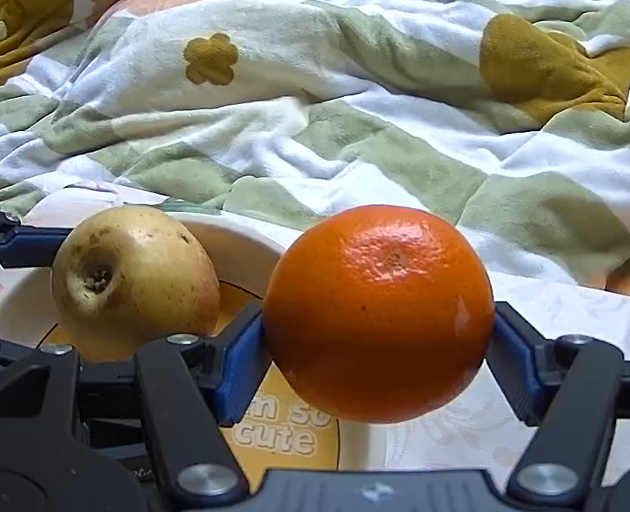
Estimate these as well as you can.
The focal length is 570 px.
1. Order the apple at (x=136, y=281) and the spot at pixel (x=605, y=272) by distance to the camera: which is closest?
the apple at (x=136, y=281)
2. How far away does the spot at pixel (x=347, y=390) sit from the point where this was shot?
0.117 m
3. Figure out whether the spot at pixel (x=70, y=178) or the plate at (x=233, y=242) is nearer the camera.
the plate at (x=233, y=242)
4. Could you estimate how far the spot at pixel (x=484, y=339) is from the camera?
0.118 m
